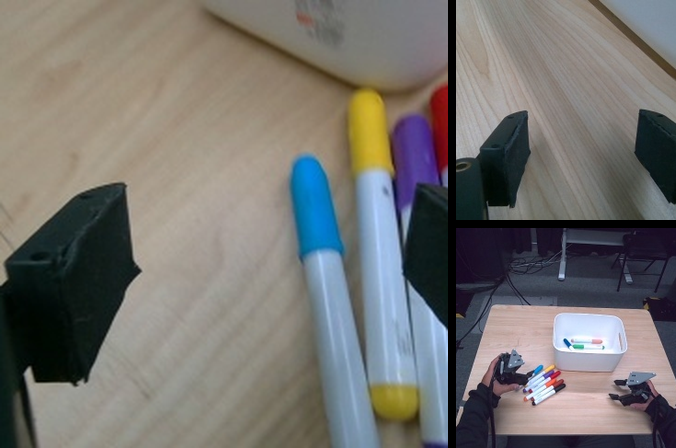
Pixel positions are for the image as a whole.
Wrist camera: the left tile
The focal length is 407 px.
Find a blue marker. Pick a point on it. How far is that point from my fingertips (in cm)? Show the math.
Where the fingertips would meet: pixel (262, 206), depth ≈ 10.8 cm
Blue marker: pixel (331, 280), depth ≈ 14.4 cm
Ahead = object depth − fingertip depth = 14.4 − 10.8 = 3.6 cm
Right of the fingertips ≈ 2.6 cm
Down from the fingertips ≈ 2.5 cm
Distance = √(ahead² + right² + down²) = √(3.6² + 2.6² + 2.5²) = 5.1 cm
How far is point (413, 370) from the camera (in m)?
0.128
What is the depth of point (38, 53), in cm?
26.9
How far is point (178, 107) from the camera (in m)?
0.221
